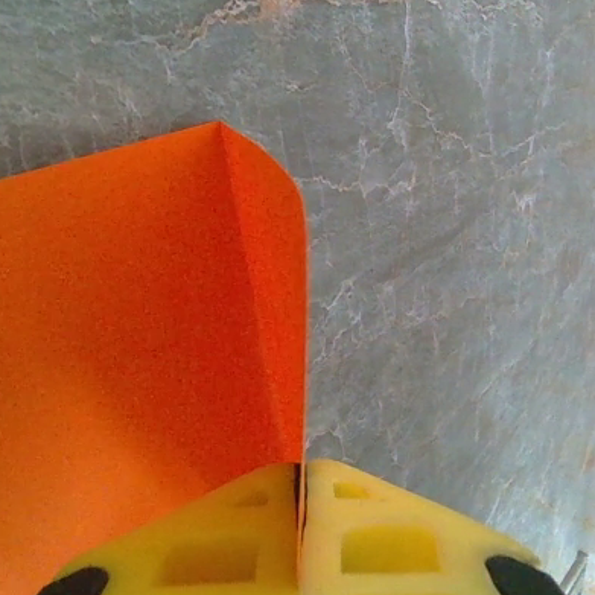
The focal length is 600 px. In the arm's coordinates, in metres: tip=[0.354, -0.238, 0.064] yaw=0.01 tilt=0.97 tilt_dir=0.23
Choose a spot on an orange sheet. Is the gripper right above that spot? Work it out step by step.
Orange sheet: at (66, 343)
Where the gripper would land: (132, 412)
Gap right in the image ≈ -0.011 m
Gap up in the image ≈ 0.018 m
Image right, in the arm's axes = (cos(yaw), sin(yaw)) = (cos(0.01), sin(0.01)) = (1.000, 0.010)
Image up, in the arm's axes = (-sin(yaw), cos(yaw)) = (-0.010, 1.000)
Move = gap right · image right + gap up · image up = -0.011 · (1.000, 0.010) + 0.018 · (-0.010, 1.000) = (-0.011, 0.018) m
Target = tip + move = (0.354, -0.238) + (-0.011, 0.018) = (0.343, -0.220) m
Length of the move = √((-0.011)² + 0.018²) = 0.021 m
Lined up (within 0.02 m)? 0.021 ≥ 0.02, so no
